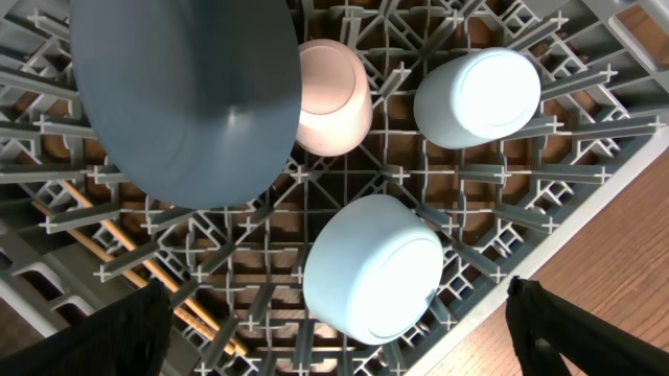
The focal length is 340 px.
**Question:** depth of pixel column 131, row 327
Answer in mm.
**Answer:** 78

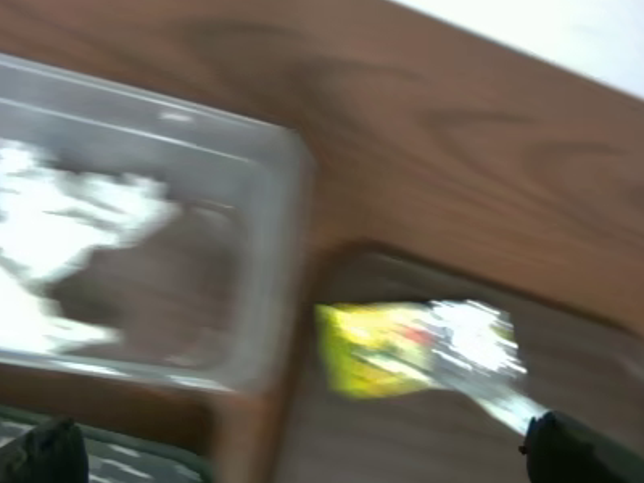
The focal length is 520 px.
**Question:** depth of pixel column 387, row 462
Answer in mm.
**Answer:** 329

